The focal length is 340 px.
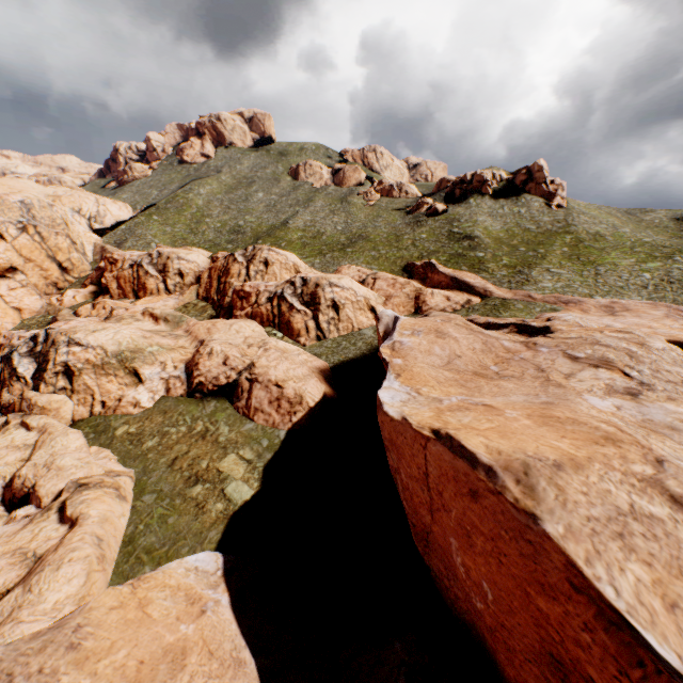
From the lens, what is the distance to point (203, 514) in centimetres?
2075

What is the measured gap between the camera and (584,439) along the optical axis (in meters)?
12.2

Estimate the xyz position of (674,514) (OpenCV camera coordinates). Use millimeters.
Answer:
(9460, 4919, 9688)

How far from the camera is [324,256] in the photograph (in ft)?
207

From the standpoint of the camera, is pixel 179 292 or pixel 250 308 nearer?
pixel 250 308

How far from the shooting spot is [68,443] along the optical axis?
80.4ft

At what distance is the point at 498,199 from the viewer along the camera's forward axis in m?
71.4

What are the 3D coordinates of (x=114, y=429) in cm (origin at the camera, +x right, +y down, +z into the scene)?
(-1892, 734, 2848)

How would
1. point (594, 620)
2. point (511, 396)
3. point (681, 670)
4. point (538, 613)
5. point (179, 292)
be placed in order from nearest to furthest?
point (681, 670), point (594, 620), point (538, 613), point (511, 396), point (179, 292)

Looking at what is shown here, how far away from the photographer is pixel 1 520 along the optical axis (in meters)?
21.7

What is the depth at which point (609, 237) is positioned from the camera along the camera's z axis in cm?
5412

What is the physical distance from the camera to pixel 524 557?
29.2 feet

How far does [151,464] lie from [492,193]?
77.2m

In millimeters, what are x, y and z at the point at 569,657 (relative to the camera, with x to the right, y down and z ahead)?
(5468, 7593, 8195)

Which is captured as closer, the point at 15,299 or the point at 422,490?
the point at 422,490

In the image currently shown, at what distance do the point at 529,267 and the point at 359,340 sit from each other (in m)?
28.2

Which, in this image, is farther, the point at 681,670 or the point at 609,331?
the point at 609,331

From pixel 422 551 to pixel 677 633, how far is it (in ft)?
30.1

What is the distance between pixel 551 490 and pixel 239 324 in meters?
34.4

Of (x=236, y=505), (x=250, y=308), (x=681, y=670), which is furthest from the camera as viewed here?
(x=250, y=308)

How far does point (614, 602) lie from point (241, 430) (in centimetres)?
2419

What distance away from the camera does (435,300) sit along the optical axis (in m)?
41.8

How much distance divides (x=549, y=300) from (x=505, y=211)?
38.1 m
